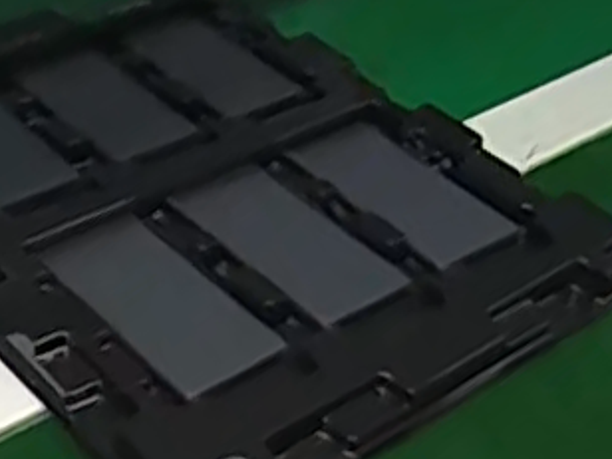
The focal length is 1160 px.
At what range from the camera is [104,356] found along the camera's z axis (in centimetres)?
36.7

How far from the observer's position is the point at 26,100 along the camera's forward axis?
49.7cm

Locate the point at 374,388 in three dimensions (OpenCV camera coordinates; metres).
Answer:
(0.021, 0.051, 0.374)

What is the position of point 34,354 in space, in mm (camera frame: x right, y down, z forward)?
(-88, 41, 369)

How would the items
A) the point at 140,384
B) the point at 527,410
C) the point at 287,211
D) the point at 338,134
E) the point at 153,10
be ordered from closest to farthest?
the point at 140,384
the point at 527,410
the point at 287,211
the point at 338,134
the point at 153,10

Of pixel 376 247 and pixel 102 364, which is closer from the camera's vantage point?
pixel 102 364

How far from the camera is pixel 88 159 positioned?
0.469m

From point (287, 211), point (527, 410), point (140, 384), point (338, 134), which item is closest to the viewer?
point (140, 384)

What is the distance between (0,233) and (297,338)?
11.8 centimetres

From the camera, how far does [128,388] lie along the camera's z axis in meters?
0.357

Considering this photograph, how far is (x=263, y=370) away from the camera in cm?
37.6

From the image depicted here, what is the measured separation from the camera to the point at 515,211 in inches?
18.45

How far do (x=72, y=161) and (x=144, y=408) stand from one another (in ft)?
0.482

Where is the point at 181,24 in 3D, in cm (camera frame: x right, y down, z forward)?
(-6.1, -9.8, 56.8)

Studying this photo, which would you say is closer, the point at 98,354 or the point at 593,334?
the point at 98,354

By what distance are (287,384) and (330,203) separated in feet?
0.354

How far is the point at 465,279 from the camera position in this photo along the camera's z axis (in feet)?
1.424

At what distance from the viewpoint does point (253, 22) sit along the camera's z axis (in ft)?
1.869

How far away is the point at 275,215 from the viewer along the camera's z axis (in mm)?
446

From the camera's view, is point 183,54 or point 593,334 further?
point 183,54

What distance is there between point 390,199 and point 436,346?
0.276 feet

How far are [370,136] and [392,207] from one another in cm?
5.7
